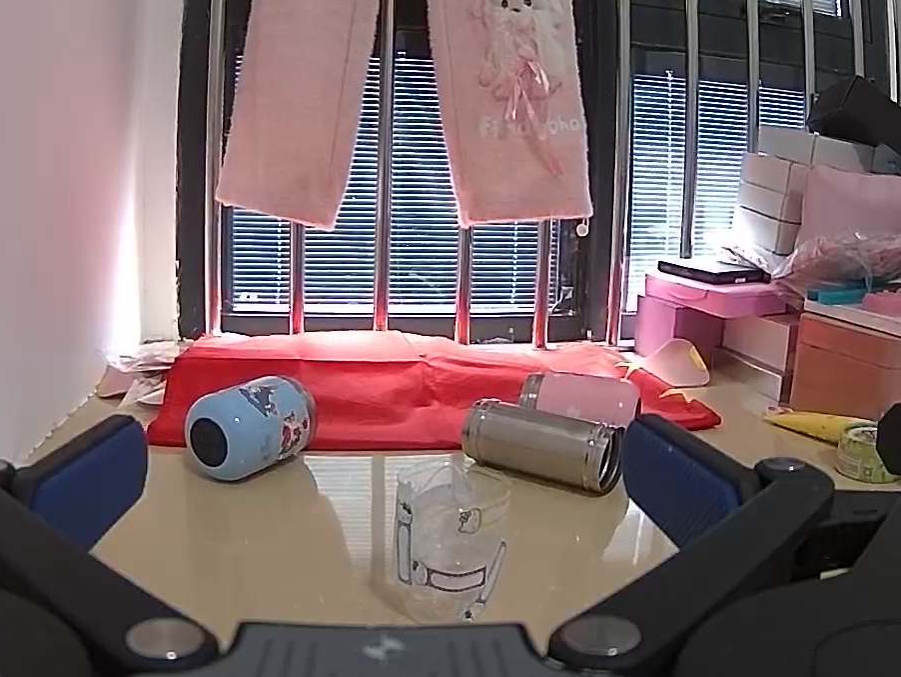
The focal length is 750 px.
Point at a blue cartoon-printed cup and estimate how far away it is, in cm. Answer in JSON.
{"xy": [259, 424], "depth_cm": 64.9}
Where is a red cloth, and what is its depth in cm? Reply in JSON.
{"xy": [381, 388], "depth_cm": 88.7}
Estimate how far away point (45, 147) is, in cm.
74.6
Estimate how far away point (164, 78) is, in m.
1.175
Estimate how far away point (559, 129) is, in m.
1.057
